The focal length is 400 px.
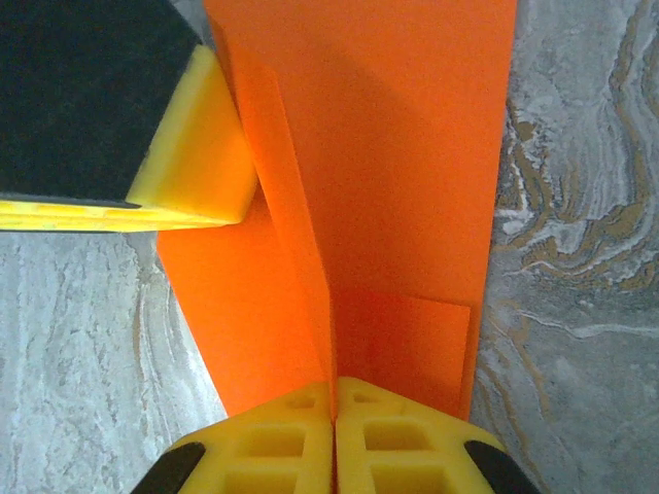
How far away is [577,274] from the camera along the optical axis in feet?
0.295

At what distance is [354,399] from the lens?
8.0 centimetres

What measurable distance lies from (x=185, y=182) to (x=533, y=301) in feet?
0.261

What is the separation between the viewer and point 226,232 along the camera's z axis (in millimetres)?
115

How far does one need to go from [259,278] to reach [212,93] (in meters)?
0.049

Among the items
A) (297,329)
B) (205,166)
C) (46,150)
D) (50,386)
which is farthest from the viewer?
(50,386)

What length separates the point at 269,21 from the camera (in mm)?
131

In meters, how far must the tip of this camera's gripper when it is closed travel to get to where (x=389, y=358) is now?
0.016

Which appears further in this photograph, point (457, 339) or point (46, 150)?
point (457, 339)

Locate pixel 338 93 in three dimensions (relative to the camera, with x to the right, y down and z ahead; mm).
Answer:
(2, -46, 119)

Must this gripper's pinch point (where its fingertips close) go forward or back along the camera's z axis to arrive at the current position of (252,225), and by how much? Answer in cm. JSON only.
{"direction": "forward", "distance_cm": 2.0}

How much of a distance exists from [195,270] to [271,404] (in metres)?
0.054

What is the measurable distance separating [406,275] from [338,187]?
3.1 centimetres

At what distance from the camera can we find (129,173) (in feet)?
0.229

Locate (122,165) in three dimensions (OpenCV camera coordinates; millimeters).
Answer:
(-36, -14, 69)

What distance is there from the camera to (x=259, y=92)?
0.403 ft

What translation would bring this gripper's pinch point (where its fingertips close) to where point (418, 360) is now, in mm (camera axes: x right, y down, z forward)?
(19, -9, 0)

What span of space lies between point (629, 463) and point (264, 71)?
13.4cm

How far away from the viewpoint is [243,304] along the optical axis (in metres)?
0.110

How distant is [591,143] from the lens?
0.097 meters

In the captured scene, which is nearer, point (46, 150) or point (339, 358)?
point (46, 150)

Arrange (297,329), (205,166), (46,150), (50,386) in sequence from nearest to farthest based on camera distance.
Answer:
1. (46,150)
2. (205,166)
3. (297,329)
4. (50,386)

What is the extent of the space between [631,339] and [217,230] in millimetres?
104

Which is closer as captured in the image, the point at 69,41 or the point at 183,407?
the point at 69,41

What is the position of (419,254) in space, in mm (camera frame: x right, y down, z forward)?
(22, 2, 101)

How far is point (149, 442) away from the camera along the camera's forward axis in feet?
0.359

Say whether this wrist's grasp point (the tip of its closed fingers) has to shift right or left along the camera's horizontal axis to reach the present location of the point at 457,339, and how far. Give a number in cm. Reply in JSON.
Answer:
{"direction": "right", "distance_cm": 2.8}
